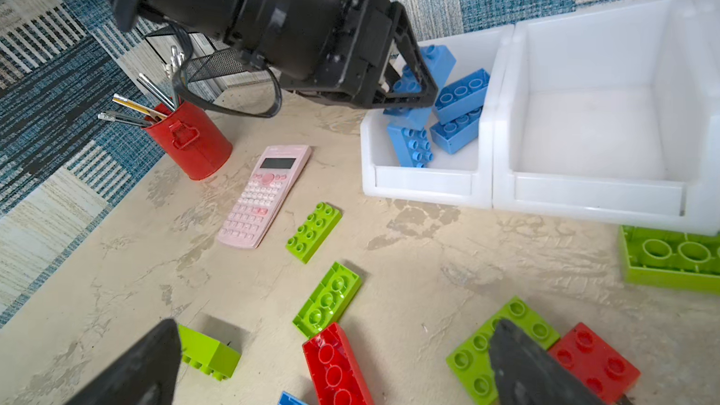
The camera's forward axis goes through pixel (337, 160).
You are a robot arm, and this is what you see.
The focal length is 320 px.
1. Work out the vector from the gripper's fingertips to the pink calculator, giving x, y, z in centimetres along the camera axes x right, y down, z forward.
-9.3, -1.0, 31.8
